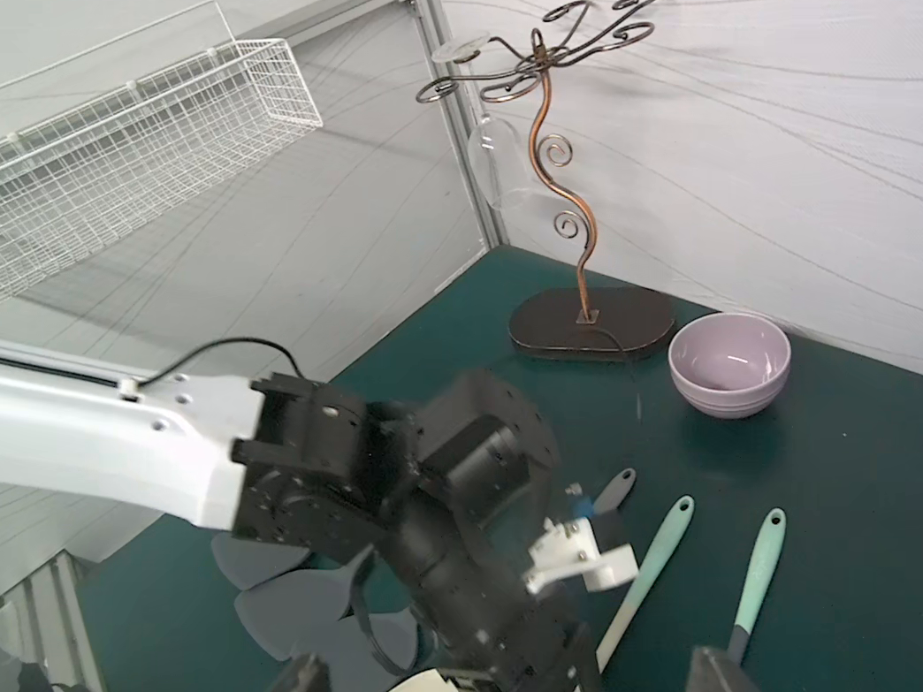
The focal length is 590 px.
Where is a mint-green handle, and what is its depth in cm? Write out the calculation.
Pixel: (766, 551)
Endpoints: (743, 628), (779, 509)
Size in the image = √((779 − 743)² + (628 − 509)²) = 124 px
Physical size ≈ 11.0 cm
Depth = focal length × physical size / size in the image = 590 × 11.0 / 124 = 52.3 cm
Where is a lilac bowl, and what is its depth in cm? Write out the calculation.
Pixel: (731, 352)
Endpoints: (669, 365), (789, 365)
Size in the image = 789 − 669 = 120 px
Physical size ≈ 11.7 cm
Depth = focal length × physical size / size in the image = 590 × 11.7 / 120 = 57.5 cm
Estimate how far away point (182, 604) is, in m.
0.627
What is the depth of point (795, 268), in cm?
63.7
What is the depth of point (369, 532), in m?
0.335
